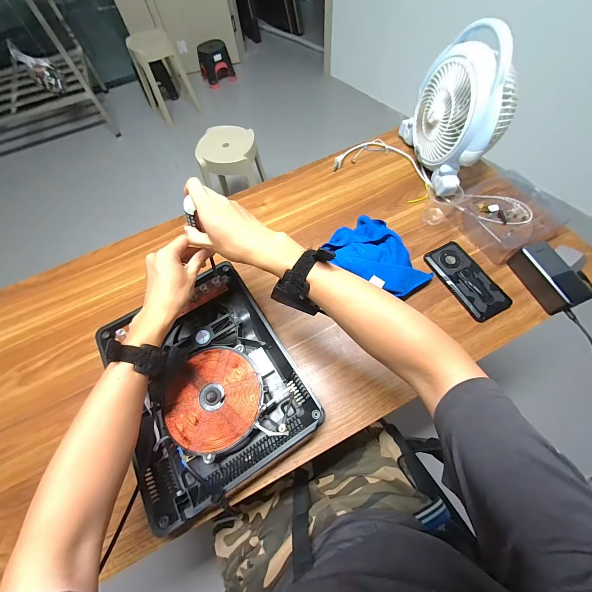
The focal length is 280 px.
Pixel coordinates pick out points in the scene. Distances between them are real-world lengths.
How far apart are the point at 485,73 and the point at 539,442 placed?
23.97 inches

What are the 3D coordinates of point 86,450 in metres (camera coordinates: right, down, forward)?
(-0.210, 0.155, 0.276)

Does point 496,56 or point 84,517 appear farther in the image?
point 496,56

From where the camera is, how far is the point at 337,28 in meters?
2.124

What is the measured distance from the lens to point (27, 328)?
56.3cm

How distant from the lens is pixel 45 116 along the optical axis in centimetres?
191.4

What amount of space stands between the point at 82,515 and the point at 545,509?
38.2 centimetres

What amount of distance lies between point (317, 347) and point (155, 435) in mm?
302

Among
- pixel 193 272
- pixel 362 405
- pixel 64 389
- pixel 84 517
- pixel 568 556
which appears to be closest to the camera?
pixel 568 556

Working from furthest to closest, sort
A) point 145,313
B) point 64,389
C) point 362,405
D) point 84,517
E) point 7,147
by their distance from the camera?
point 7,147 > point 64,389 > point 362,405 > point 145,313 > point 84,517

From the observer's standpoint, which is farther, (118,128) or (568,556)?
(118,128)

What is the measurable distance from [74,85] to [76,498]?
2.569 metres

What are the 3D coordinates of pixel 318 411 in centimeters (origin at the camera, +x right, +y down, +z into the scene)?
(3.4, 17.4, 41.5)

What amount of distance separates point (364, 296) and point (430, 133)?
54.0 centimetres

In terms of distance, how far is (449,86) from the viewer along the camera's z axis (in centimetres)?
56.0

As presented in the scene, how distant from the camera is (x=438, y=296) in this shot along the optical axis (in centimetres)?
54.1

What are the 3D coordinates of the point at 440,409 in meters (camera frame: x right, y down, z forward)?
(0.139, 0.109, 0.265)

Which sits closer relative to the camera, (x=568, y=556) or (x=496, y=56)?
(x=568, y=556)

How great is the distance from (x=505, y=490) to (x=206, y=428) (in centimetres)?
36.4

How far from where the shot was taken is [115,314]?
1.906ft

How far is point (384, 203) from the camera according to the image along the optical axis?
66.4 cm

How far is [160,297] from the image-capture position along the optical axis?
37.6 centimetres

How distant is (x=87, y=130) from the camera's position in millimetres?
2093
